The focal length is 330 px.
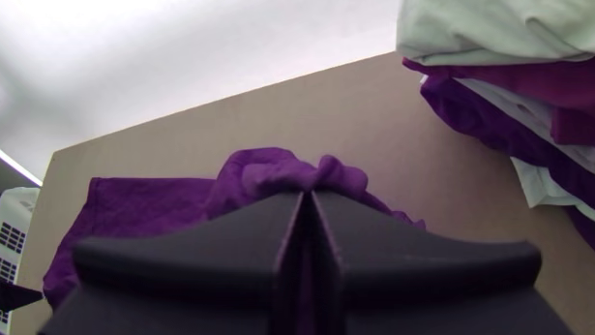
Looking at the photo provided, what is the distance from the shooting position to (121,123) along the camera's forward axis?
2.239 ft

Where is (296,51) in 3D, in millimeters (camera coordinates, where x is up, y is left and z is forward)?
(182, 2, 504)

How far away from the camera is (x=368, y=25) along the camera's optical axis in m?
0.450

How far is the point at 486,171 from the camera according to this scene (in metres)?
0.293

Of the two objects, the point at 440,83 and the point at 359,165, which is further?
the point at 359,165

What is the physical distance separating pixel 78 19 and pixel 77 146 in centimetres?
33.5

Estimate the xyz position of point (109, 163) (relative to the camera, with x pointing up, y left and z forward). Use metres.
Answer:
(-0.005, 0.358, 0.566)

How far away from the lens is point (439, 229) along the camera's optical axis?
290 mm

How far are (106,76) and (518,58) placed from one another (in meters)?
0.655

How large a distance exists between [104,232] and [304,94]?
37.7cm

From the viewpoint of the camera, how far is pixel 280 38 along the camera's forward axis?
484 millimetres

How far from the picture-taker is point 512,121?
217 millimetres

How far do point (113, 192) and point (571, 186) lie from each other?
1.950ft

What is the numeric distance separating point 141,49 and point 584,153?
0.608 meters

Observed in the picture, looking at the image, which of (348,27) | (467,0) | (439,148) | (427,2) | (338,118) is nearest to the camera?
(467,0)

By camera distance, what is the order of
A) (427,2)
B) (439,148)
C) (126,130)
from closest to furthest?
(427,2) → (439,148) → (126,130)

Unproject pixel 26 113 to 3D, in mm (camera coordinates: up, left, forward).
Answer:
(100, 719, 657)

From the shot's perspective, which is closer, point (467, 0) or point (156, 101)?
point (467, 0)

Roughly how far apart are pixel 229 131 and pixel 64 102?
47.6 cm

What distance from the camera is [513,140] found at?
227 mm

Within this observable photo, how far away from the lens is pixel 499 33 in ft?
0.509

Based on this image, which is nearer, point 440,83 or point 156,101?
point 440,83

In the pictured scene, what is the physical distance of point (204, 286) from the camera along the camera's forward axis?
0.131ft
